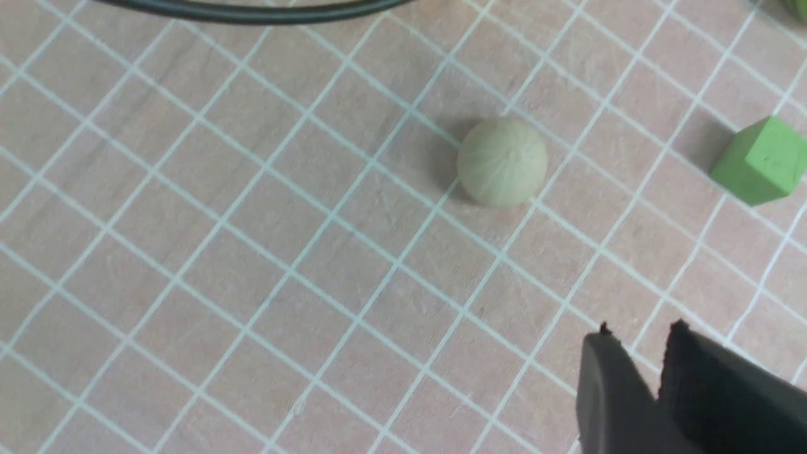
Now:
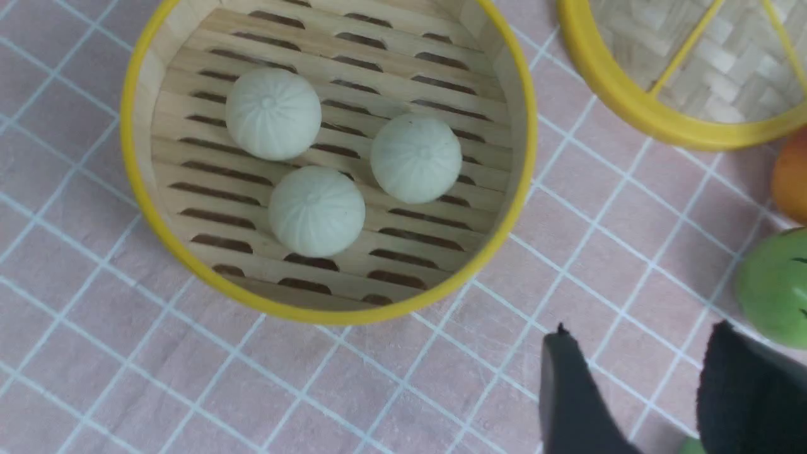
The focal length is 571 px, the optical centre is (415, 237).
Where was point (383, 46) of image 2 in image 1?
out of view
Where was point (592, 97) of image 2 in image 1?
out of view
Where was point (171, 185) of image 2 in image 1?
out of view
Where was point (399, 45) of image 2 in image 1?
out of view
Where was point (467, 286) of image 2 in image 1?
out of view
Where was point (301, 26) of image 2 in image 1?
out of view
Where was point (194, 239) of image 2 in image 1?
out of view
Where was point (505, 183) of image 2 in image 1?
out of view
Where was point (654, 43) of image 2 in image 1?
out of view
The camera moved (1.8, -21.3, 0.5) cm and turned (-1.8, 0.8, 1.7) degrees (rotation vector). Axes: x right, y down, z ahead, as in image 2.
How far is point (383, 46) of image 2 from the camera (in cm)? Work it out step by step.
In image 1: out of view, so can't triangulate
Estimated depth ≈ 34.9 cm
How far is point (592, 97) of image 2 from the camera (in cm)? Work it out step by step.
In image 1: out of view, so can't triangulate
Estimated depth ≈ 38.9 cm
